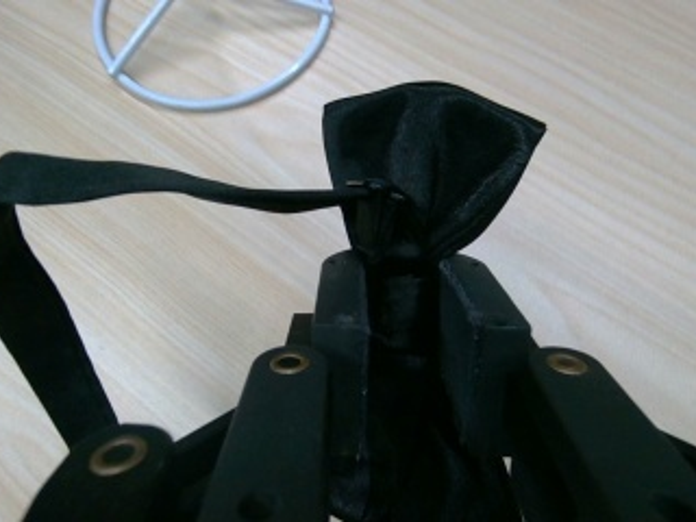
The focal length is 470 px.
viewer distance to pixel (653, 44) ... 25.3 centimetres
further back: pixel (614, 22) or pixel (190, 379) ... Pixel (614, 22)
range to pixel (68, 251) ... 23.3 centimetres
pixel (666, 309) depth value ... 21.1 centimetres
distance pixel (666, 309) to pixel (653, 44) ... 14.8 centimetres
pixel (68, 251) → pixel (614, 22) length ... 31.3 centimetres
